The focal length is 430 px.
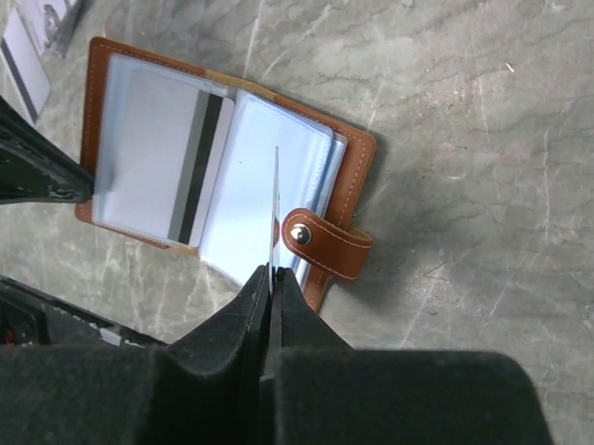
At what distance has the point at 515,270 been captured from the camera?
0.522 feet

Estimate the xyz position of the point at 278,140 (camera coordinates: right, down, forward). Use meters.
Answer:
(-0.009, -0.038, 0.201)

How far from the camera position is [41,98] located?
35.0cm

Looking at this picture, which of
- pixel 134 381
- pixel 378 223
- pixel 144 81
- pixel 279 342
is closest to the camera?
pixel 134 381

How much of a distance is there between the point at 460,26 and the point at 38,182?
8.09 inches

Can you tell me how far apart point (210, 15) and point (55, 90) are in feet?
0.60

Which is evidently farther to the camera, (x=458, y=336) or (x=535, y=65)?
(x=458, y=336)

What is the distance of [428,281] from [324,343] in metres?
0.11

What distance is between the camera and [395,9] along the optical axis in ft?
0.55

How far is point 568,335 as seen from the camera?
0.15 meters

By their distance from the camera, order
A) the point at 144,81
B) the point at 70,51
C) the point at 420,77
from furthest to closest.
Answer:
the point at 70,51 → the point at 144,81 → the point at 420,77

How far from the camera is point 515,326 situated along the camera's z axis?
0.533 ft

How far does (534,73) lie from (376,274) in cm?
9.9

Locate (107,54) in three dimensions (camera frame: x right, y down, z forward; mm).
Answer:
(-91, -81, 204)

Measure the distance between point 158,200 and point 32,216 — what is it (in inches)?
9.50

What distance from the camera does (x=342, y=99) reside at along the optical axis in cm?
18.9

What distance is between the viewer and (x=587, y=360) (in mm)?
150

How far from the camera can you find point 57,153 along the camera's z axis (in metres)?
0.21

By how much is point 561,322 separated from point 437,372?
14.9 centimetres

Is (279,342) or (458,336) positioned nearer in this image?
(279,342)

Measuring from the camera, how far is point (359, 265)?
18.2 centimetres

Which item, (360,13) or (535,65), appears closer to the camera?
(535,65)

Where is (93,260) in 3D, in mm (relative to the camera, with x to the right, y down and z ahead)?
(-164, 30, 343)
